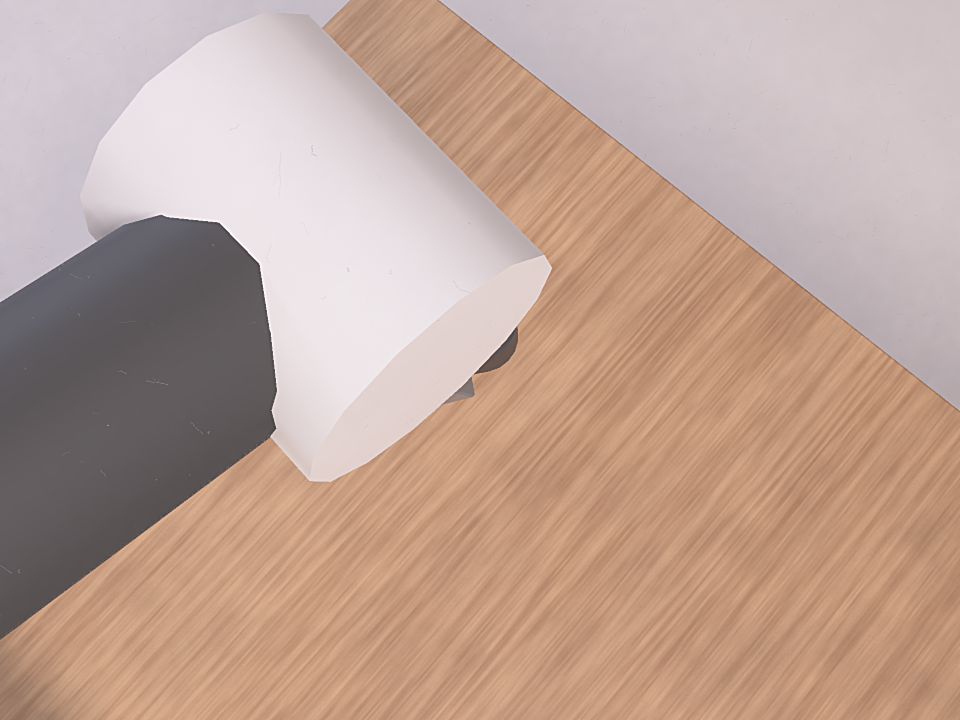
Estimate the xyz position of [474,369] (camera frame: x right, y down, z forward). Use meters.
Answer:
(-0.002, 0.003, 0.444)

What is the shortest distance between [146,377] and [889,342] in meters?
1.353

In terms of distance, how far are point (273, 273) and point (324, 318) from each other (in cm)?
2.1

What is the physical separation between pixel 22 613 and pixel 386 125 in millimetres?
177

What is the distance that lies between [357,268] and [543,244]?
1.933 ft

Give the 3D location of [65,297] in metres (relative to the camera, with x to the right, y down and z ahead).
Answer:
(-0.117, -0.018, 0.351)

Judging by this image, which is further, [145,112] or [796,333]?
[796,333]

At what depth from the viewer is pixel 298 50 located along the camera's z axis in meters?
0.383

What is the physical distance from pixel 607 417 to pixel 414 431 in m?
0.140

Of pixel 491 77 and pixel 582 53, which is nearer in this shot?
pixel 491 77

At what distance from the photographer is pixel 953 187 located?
161.1 centimetres

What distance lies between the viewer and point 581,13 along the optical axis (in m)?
1.672

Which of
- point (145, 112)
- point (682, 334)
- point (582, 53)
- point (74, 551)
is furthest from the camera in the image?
point (582, 53)

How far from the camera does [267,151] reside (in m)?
0.364

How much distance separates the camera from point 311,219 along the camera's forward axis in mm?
358

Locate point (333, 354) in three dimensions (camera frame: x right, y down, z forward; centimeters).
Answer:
(-4.2, -0.2, 35.4)

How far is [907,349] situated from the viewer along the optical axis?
1553mm

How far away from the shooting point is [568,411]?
0.901 metres

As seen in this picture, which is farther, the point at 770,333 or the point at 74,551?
the point at 770,333

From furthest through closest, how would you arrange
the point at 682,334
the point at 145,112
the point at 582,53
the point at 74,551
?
the point at 582,53 > the point at 682,334 > the point at 145,112 > the point at 74,551

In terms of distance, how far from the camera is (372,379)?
1.151 feet

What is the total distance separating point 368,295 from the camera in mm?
353

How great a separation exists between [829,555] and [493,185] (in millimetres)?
366
